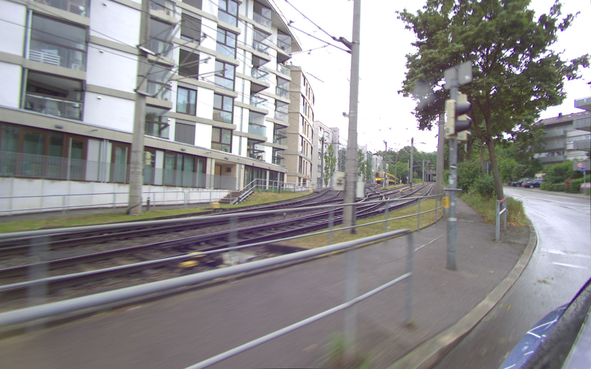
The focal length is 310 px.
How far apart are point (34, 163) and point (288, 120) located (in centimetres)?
3232

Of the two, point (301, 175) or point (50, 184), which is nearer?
point (50, 184)

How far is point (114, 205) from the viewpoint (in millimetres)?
15703

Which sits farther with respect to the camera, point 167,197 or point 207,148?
point 207,148

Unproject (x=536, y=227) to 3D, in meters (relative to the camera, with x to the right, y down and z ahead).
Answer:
(7.70, 1.41, 9.62)

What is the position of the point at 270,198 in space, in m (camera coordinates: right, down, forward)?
(-1.56, 1.22, 22.14)

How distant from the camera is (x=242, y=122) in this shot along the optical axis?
30741 mm

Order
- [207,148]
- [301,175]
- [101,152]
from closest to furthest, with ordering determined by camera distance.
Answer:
1. [101,152]
2. [207,148]
3. [301,175]

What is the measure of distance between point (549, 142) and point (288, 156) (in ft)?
224

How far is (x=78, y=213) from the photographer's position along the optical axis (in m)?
14.3

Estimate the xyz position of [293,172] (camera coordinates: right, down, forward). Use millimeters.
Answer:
(308, -1077, 42241)

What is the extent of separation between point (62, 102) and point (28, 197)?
8390 millimetres

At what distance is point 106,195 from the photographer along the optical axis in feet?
50.5

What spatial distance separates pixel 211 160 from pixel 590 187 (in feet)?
132

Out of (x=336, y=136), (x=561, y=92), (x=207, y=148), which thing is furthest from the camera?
(x=336, y=136)

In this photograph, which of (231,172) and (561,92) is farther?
(231,172)

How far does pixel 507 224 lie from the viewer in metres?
9.12

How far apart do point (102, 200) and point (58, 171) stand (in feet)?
7.50

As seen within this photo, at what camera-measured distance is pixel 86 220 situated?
11.3 meters

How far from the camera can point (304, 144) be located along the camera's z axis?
4630 cm

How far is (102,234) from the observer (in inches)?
344

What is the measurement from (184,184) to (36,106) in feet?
29.0

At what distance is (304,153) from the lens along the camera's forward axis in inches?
1788
